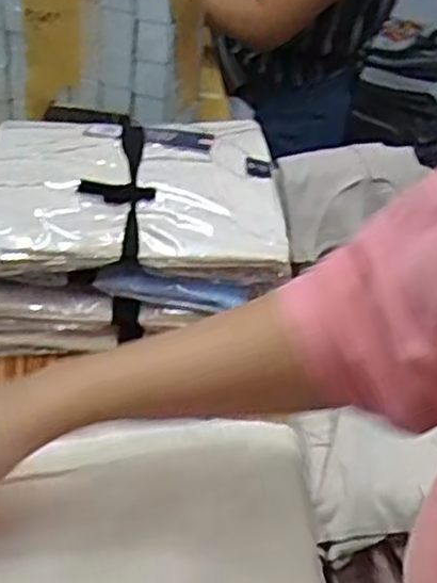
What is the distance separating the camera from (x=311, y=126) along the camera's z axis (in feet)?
4.226

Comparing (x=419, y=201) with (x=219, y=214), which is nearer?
(x=419, y=201)

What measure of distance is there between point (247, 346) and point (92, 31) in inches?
19.12

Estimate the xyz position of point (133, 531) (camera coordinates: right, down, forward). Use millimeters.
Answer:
(-59, 165, 544)

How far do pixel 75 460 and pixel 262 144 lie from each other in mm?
350

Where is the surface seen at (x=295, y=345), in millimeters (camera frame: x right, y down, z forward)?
(44, 30, 447)

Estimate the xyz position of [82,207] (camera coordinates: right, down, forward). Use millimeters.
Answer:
(-113, -70, 629)

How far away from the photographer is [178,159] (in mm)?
683

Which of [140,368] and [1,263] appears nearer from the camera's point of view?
[140,368]

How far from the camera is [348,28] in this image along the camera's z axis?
1.152m

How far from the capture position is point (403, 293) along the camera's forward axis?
40.4cm

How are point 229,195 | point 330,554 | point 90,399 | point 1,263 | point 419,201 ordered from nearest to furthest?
point 419,201 < point 90,399 < point 1,263 < point 229,195 < point 330,554

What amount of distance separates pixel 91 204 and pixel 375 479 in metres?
0.465

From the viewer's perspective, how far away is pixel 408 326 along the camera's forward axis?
0.402 metres

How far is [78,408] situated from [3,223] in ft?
0.710

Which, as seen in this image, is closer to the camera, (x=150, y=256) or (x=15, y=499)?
(x=15, y=499)

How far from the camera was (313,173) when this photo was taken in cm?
110.6

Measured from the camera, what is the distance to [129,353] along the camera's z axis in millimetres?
460

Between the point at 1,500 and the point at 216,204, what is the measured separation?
0.943ft

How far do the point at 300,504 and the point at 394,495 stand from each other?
349 mm

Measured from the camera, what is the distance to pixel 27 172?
25.60 inches

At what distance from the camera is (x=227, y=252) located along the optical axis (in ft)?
2.024

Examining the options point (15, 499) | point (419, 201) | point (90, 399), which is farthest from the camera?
point (15, 499)
